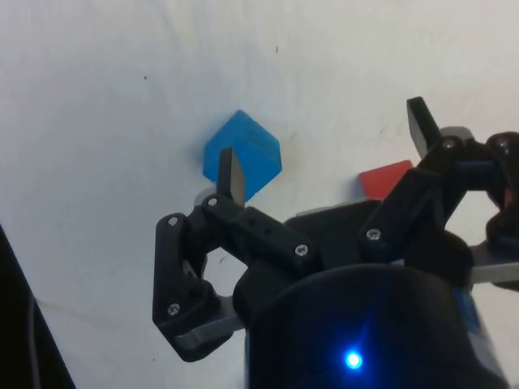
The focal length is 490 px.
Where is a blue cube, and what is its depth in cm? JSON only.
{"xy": [258, 151], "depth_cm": 40.9}
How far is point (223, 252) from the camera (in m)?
0.544
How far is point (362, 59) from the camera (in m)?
0.412
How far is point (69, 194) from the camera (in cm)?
49.4
